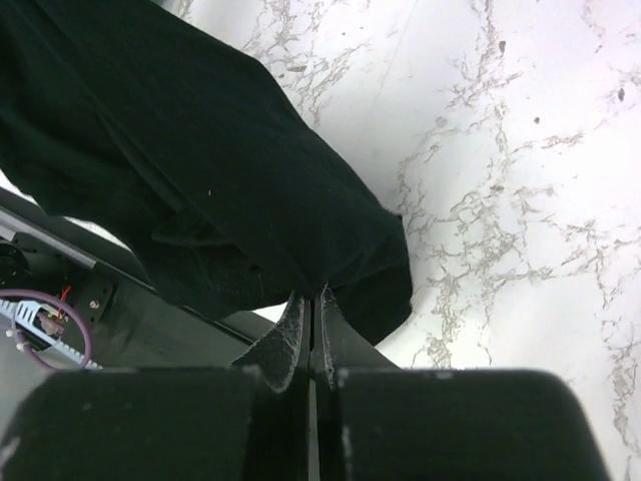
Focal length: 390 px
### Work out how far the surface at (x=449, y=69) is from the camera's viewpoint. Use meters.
0.442 meters from the camera.

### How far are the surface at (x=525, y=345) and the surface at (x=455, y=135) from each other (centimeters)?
approx 23.0 centimeters

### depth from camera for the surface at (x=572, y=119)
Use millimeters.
400 millimeters, roughly.

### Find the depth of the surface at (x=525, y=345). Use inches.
15.0 inches.

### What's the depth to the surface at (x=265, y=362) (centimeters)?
8.0 centimeters, roughly.

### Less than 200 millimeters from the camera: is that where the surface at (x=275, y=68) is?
No.

